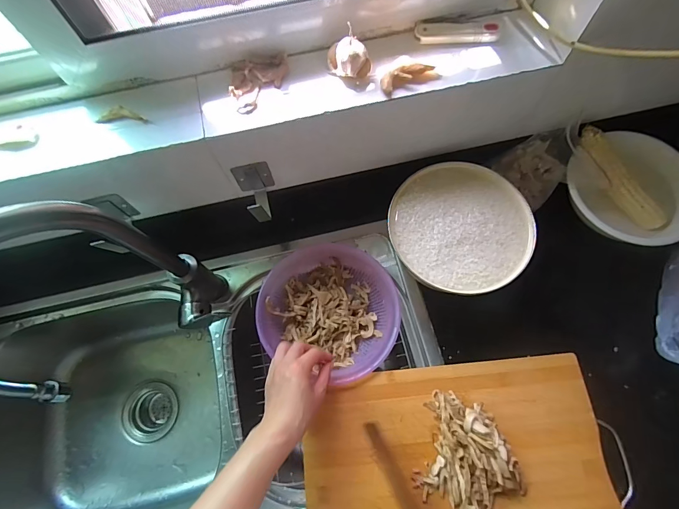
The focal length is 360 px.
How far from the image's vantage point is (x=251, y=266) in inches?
24.13

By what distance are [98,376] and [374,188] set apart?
0.675m

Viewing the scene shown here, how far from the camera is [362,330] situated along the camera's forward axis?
587mm

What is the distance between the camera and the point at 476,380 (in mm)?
513

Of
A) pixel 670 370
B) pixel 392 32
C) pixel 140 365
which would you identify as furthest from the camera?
pixel 140 365

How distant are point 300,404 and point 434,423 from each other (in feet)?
0.654

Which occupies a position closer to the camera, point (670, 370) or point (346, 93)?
point (346, 93)

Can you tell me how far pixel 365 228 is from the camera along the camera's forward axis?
621 mm

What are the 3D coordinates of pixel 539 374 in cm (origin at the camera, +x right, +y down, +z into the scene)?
(27.8, 16.8, 50.5)

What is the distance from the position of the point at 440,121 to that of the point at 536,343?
370 millimetres

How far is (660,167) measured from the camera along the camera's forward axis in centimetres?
54.3

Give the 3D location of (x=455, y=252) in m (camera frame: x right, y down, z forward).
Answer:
(0.162, -0.003, 0.504)

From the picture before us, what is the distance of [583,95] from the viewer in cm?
51.2

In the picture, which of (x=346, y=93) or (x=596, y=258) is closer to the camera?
(x=346, y=93)

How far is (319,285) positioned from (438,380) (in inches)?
9.30

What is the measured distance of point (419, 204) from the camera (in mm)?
526

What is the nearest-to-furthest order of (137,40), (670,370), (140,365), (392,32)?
(137,40), (392,32), (670,370), (140,365)

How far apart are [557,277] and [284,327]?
0.445m

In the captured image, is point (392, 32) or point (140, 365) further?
point (140, 365)

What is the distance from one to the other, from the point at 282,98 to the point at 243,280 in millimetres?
302

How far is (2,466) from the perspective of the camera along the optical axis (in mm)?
583

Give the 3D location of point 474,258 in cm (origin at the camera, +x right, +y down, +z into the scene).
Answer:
(18.5, 0.5, 50.0)

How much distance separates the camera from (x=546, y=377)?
0.503 metres
